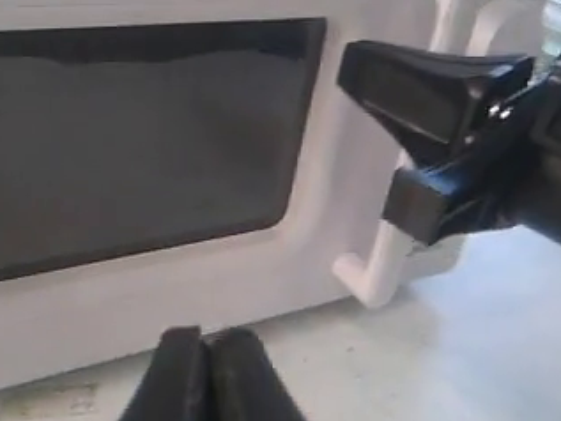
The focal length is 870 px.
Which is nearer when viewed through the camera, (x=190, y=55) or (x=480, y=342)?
(x=190, y=55)

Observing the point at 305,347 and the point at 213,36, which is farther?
the point at 305,347

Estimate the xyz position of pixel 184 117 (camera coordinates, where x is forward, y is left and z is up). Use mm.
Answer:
(385, 43, 41)

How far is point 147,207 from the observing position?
403 mm

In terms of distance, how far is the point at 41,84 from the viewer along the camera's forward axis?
0.326 metres

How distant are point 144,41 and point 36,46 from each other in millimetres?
47

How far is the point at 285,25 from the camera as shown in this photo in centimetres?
38.4

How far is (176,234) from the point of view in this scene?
42.5 cm

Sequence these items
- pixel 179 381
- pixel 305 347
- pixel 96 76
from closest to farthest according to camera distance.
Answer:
pixel 179 381 → pixel 96 76 → pixel 305 347

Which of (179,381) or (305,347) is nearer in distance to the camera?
(179,381)

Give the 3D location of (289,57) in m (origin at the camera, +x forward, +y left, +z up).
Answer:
(0.399, -0.004, 0.070)

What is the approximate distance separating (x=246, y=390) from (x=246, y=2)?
28.1 centimetres

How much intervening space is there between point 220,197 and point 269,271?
0.064 m

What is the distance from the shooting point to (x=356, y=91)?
39.0 cm

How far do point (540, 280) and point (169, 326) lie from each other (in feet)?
0.997

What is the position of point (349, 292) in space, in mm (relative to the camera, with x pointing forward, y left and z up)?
(522, -40, -48)

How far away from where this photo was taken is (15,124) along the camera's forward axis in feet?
1.081

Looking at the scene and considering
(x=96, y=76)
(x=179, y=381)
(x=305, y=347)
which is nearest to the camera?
(x=179, y=381)

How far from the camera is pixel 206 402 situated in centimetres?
9.6

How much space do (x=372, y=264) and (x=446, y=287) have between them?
0.136 m

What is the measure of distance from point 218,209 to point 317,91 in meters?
0.076

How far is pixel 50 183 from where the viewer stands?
1.173ft

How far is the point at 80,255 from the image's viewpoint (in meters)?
0.394
